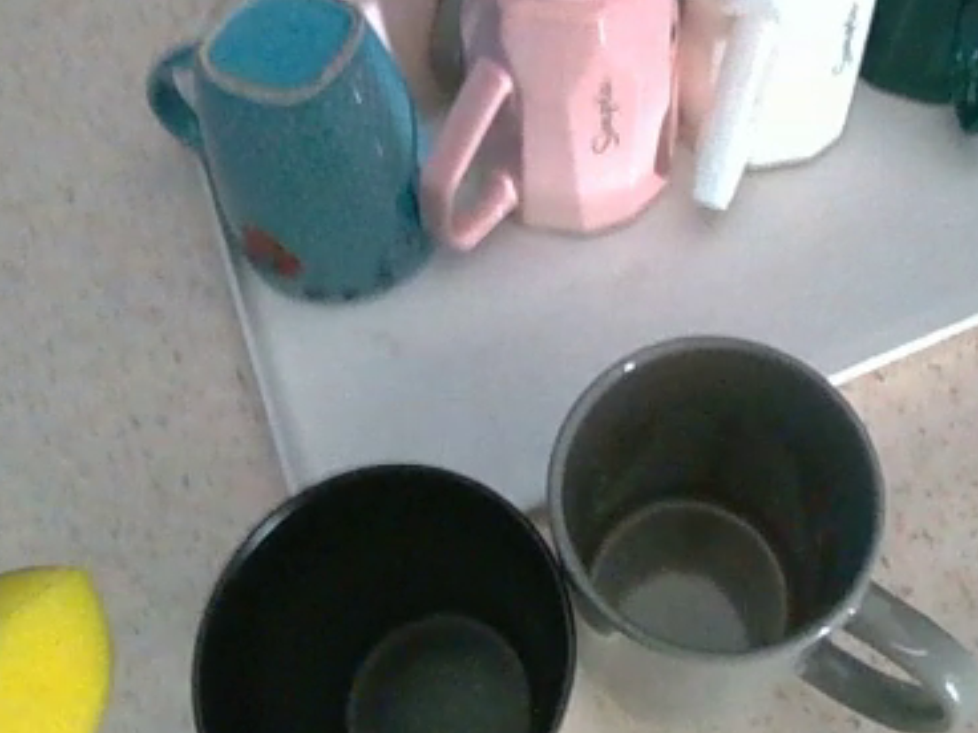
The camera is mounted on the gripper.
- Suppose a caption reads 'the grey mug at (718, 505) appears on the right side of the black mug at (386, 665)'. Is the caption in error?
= no
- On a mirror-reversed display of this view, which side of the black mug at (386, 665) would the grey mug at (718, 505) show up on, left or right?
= left
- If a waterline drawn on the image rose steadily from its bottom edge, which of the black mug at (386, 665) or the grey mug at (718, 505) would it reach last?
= the grey mug
